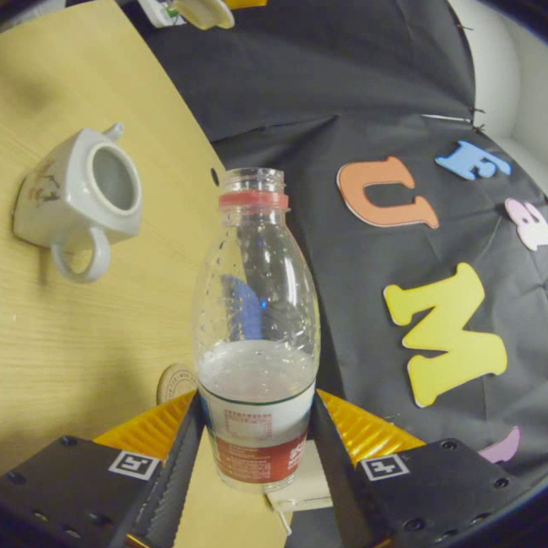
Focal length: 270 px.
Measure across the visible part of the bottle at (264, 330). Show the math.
Physical span ≈ 5.0 cm
Edges: (193, 330), (318, 330)
Span in the image = 318 - 193 = 125 px
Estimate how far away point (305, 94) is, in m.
0.89
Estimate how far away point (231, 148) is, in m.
1.02
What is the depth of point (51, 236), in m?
0.09
